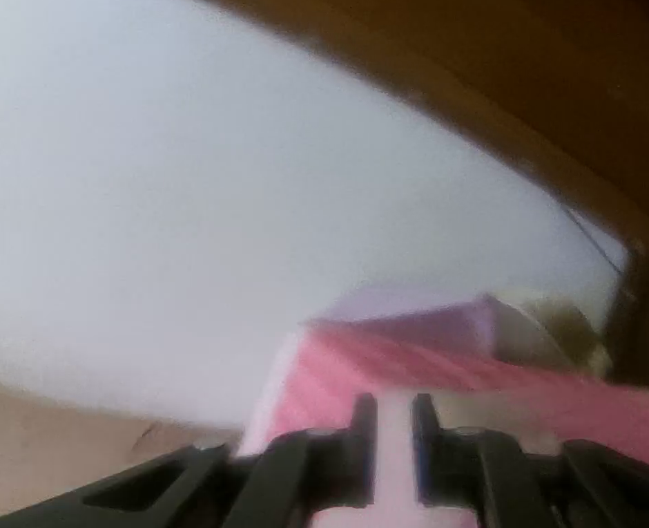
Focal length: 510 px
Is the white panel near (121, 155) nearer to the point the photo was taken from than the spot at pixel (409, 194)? Yes
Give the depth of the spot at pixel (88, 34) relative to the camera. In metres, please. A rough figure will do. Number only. 0.43
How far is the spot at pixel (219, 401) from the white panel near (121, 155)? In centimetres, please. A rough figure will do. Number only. 26
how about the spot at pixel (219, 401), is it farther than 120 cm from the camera No
